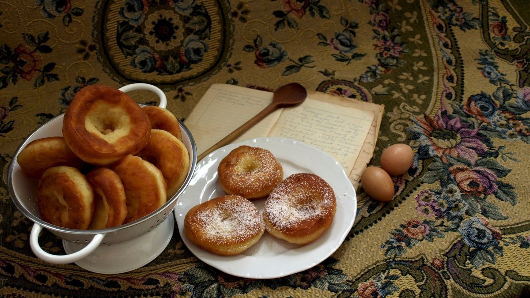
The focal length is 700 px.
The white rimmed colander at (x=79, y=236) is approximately 9 in in width.
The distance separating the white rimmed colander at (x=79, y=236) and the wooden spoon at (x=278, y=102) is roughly 17 in.
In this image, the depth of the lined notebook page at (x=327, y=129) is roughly 43 in.
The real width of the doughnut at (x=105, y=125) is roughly 4 in.
